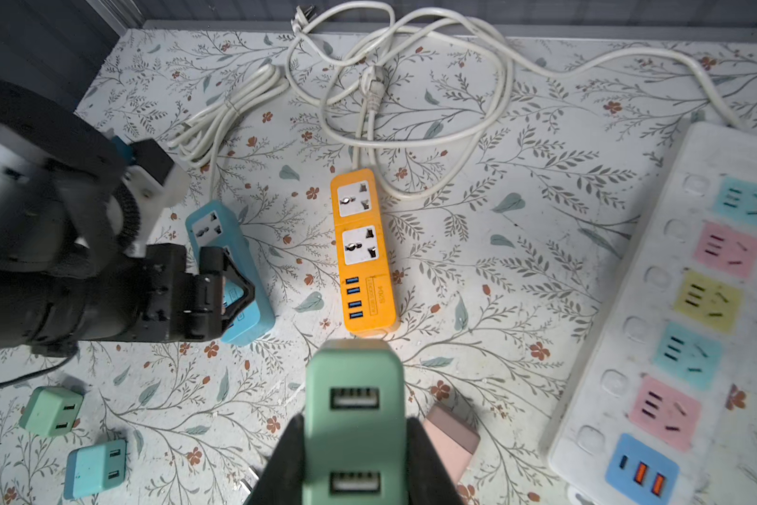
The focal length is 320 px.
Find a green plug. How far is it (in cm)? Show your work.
Location: (356, 493)
Edges: (304, 436), (405, 436)
Size in the image = 405 - 304 = 101 px
Actual size ~ 2.5 cm
Depth = focal length * actual size / size in the image = 320 * 2.5 / 101 = 7.9 cm
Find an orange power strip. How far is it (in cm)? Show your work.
Location: (368, 300)
Edges: (337, 257), (385, 249)
Size in the image = sqrt((385 - 337)**2 + (257 - 249)**2) = 49 px
Actual size ~ 4.8 cm
Depth = focal length * actual size / size in the image = 320 * 4.8 / 49 = 31.3 cm
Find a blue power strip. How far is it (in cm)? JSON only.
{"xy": [214, 229], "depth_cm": 36.4}
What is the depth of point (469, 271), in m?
0.309
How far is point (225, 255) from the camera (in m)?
0.255
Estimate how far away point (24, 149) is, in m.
0.127
